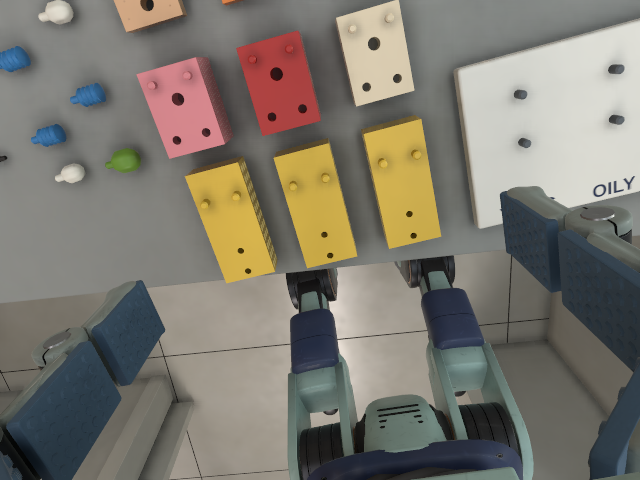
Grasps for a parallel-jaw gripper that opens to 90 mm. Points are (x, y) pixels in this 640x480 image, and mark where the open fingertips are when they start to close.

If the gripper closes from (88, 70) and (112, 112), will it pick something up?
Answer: Yes

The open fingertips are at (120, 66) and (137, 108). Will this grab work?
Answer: No

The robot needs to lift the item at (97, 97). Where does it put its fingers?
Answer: [[80, 74], [99, 115]]

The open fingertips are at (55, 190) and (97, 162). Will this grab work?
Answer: Yes

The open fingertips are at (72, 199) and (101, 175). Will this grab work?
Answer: No

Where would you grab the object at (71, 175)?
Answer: [[60, 157], [86, 190]]

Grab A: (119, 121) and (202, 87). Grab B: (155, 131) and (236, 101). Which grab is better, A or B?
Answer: B

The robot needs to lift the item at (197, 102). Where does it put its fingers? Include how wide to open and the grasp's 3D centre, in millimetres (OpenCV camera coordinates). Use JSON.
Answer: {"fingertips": [[154, 124], [229, 88]], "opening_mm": 82, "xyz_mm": [-121, -126, 414]}

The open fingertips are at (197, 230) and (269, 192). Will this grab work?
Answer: Yes

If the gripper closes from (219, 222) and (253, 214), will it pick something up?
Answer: No

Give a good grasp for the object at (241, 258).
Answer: [[202, 227], [271, 209]]

